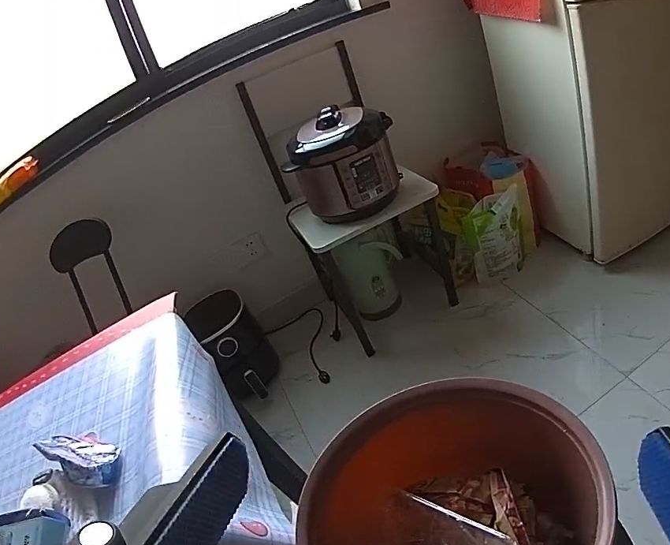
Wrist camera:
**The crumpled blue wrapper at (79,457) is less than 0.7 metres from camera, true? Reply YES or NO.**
YES

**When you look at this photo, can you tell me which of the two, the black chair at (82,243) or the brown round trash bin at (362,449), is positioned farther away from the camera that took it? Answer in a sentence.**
My answer is the black chair.

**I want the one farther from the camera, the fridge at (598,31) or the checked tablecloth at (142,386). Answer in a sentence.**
The fridge lies farther out.

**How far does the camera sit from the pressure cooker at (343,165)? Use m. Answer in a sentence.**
It's roughly 1.21 metres from the lens.

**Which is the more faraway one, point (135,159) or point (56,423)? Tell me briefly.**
Point (135,159), by depth.

